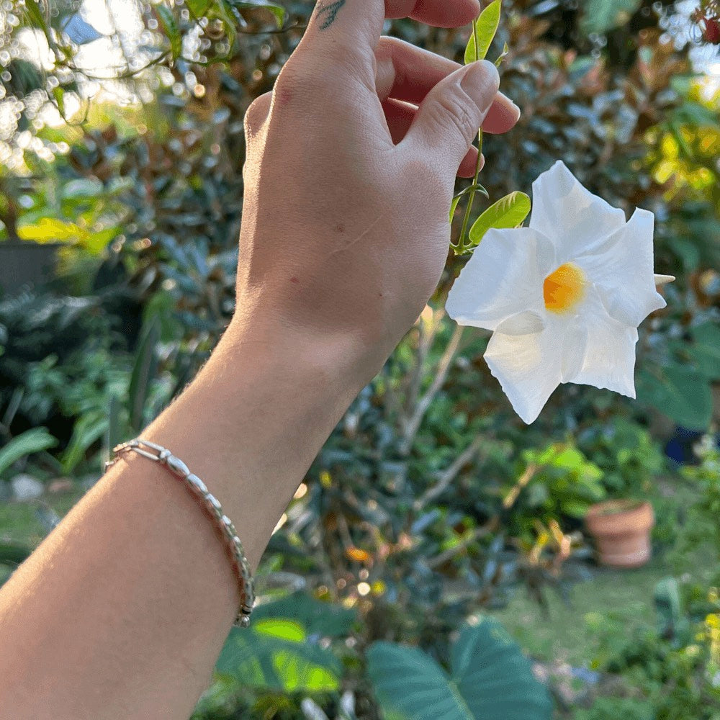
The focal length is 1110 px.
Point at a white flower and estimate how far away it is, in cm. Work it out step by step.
Position in the image: (560, 293)
Opposite edges: (517, 412), (597, 198)
Apparent span = sqrt((597 - 517)**2 + (412 - 198)**2) = 228 px
True span ~ 7.3 cm
Depth = focal length * true span / apparent span = 1110 * 7.3 / 228 = 35.5 cm
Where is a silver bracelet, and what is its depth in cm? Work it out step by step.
Position in the image: (213, 511)
Opposite edges: (140, 438), (253, 603)
Apparent span = sqrt((253 - 140)**2 + (603 - 438)**2) = 200 px
True span ~ 6.6 cm
Depth = focal length * true span / apparent span = 1110 * 6.6 / 200 = 36.6 cm
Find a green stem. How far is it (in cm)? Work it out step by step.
Position in the image: (477, 165)
Opposite edges: (461, 253), (477, 22)
Apparent span = sqrt((477 - 461)**2 + (253 - 22)**2) = 232 px
True span ~ 7.5 cm
Depth = focal length * true span / apparent span = 1110 * 7.5 / 232 = 35.9 cm
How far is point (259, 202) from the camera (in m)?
0.397
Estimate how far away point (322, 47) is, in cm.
39.0
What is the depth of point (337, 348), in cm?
38.2
